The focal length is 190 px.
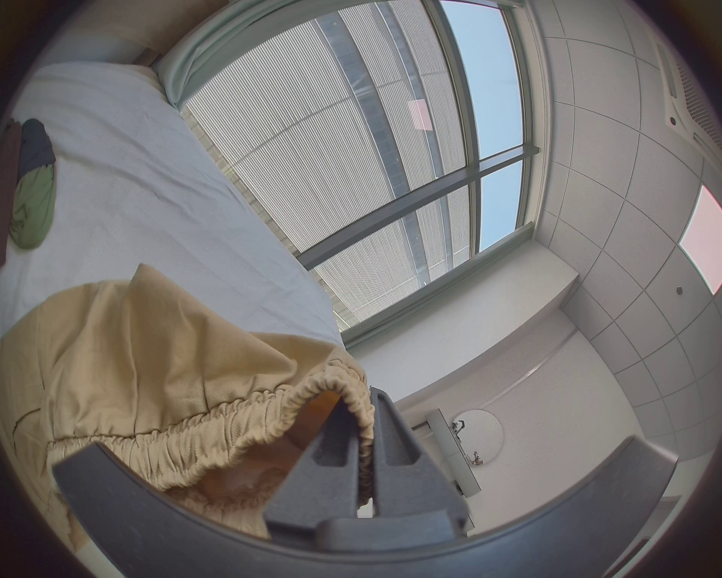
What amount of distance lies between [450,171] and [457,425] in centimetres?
266.5

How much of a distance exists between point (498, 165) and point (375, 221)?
1.275 metres

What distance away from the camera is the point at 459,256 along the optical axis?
206.3cm

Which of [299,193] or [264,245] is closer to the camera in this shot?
[264,245]

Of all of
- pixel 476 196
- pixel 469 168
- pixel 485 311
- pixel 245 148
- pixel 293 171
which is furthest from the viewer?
pixel 485 311

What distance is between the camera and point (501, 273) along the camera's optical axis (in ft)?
6.425

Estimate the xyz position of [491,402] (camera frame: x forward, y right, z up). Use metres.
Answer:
(1.839, 1.557, -1.346)

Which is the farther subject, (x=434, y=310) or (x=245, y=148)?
(x=434, y=310)

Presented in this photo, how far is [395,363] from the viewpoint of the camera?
6.126ft

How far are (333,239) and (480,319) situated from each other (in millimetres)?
1623

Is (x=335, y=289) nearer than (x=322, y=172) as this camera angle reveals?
No

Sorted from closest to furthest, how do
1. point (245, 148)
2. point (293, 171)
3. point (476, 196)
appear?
point (245, 148), point (293, 171), point (476, 196)

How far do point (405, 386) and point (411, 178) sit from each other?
5.977 ft

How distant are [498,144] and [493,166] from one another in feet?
1.112

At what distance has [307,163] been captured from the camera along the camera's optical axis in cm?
105.0

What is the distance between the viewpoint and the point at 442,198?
146.8 cm

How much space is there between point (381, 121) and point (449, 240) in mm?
1268

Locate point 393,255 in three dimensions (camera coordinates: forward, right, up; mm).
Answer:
(1706, 295, 299)

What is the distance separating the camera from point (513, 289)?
5.937 ft

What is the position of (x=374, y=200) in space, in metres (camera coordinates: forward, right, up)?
(1.395, 0.106, 0.676)

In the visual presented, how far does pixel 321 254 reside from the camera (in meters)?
1.408

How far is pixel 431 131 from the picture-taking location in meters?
1.124

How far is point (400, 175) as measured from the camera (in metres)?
1.318
